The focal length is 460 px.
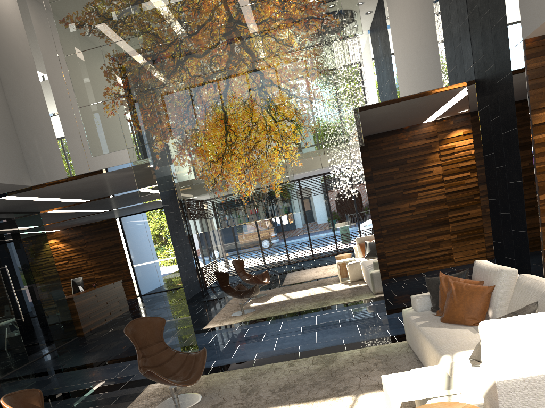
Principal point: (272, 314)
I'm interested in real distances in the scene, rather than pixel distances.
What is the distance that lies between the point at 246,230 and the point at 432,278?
9.30 ft

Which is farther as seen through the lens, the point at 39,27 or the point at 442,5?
the point at 39,27

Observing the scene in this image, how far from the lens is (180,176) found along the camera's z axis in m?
5.45

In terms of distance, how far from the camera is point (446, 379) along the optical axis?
282 cm

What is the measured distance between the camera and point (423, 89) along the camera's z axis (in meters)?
5.84

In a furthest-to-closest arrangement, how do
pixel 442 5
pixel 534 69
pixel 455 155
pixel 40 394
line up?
pixel 455 155
pixel 442 5
pixel 534 69
pixel 40 394

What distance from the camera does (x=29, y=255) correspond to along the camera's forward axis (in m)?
9.06

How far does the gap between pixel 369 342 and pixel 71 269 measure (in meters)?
13.5

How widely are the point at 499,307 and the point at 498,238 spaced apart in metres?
2.61

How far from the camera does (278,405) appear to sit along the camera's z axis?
4149 millimetres

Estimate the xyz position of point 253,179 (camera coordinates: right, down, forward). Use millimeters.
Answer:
(-228, -1582, 5377)

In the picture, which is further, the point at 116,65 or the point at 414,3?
the point at 414,3

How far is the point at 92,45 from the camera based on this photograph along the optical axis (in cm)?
522

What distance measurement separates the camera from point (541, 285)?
10.2 ft

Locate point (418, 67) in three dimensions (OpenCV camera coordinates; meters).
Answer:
(1.84, -3.12, 5.79)

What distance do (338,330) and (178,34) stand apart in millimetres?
4031

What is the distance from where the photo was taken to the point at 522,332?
235cm

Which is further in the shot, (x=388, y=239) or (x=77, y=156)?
(x=388, y=239)

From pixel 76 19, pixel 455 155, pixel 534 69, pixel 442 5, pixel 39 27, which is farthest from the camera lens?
pixel 455 155

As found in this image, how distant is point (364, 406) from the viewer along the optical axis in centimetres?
375

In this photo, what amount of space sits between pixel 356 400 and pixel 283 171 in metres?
2.85

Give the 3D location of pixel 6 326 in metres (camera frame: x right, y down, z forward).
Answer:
(-4.69, 0.23, 8.07)

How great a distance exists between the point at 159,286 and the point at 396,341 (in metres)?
12.3
